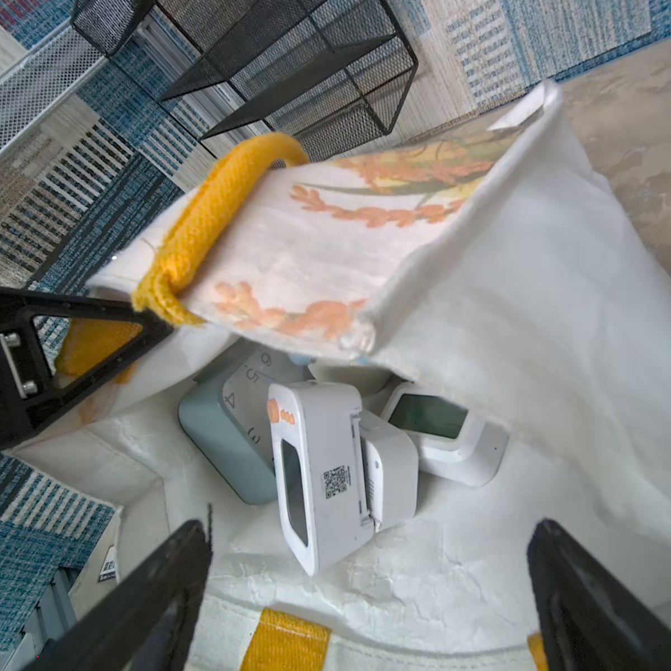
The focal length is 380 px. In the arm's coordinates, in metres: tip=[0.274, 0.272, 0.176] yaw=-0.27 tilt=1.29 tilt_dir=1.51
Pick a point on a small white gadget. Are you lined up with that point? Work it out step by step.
Small white gadget: at (459, 441)
Going straight down, the gripper lands at: (562, 633)
Offset right in the picture ≈ -0.019 m
Offset up in the picture ≈ 0.085 m
Picture right, in the arm's axes = (cos(yaw), sin(yaw)) = (cos(-0.27), sin(-0.27)) = (0.964, -0.267)
Picture up, in the arm's axes = (-sin(yaw), cos(yaw)) = (0.267, 0.964)
Move = offset right × picture right + offset up × picture up = -0.019 × (0.964, -0.267) + 0.085 × (0.267, 0.964) = (0.004, 0.087) m
Goal = tip + move = (0.274, 0.272) + (0.004, 0.087) = (0.278, 0.359) m
Length of the move = √(0.004² + 0.087²) = 0.087 m
Lined up (within 0.02 m)? 0.087 ≥ 0.02, so no
